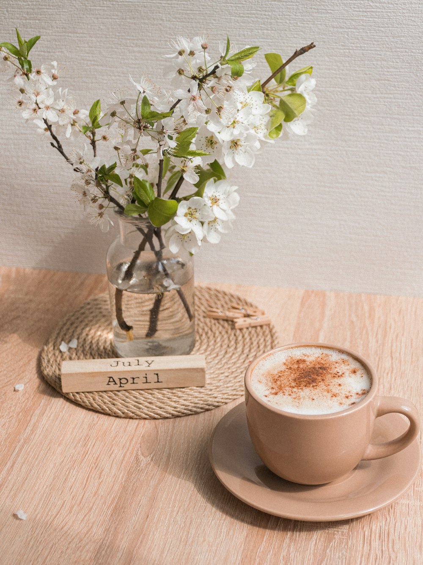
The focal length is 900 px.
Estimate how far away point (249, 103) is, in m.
0.658
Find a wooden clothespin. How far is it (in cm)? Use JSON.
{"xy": [223, 314], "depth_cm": 82.3}
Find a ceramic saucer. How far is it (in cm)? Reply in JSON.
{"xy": [303, 497], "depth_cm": 60.1}
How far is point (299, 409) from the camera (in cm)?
58.4
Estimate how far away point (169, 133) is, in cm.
63.6
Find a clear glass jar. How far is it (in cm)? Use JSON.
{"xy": [149, 293], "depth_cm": 73.6}
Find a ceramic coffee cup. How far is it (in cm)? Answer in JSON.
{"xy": [321, 431], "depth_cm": 57.5}
